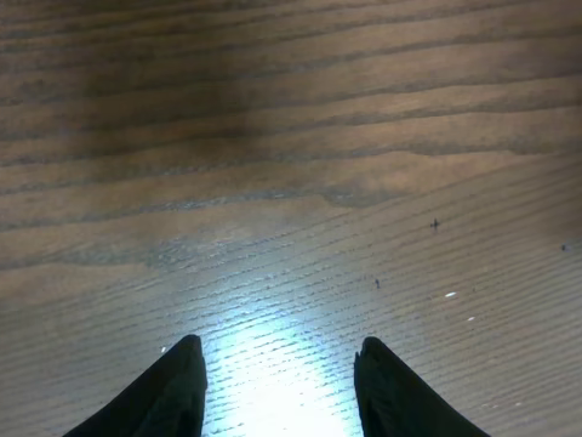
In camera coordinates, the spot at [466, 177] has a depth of 18.3cm.
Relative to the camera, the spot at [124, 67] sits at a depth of 14.6cm.
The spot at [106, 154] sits 14.9cm from the camera.
